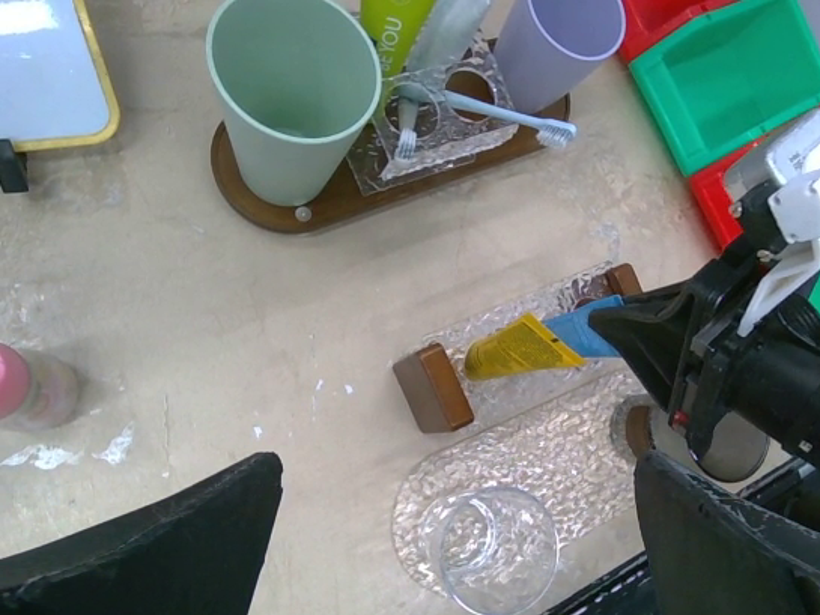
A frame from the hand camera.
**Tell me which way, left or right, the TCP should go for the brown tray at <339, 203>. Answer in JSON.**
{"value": "left"}

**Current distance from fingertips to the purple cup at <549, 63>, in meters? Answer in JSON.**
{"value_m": 0.361}

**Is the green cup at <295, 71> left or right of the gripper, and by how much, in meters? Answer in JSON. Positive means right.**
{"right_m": -0.110}

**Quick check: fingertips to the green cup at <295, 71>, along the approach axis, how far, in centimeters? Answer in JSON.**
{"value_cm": 29.7}

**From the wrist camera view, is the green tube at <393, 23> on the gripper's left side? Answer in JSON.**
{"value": true}

